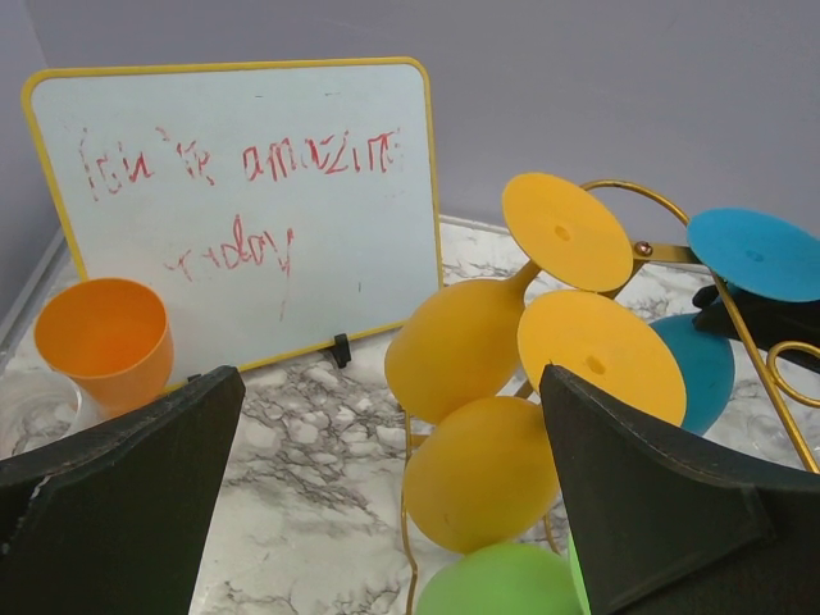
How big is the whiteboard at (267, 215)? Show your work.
True size ~ 34.7 cm
Endpoints: (64, 229), (436, 204)
Apparent size = sqrt((436 - 64)**2 + (229 - 204)**2) = 373 px
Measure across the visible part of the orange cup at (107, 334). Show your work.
True size ~ 9.6 cm
Endpoints: (61, 294), (166, 384)
Apparent size = sqrt((166 - 61)**2 + (384 - 294)**2) = 138 px
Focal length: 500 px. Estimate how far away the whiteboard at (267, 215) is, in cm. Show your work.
Depth = focal length * true size / apparent size = 500 * 34.7 / 373 = 46.5 cm
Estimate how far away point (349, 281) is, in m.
0.53
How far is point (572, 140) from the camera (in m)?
0.65
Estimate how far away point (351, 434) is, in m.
0.52
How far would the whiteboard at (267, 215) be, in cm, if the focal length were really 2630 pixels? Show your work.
Depth = focal length * true size / apparent size = 2630 * 34.7 / 373 = 244.7 cm
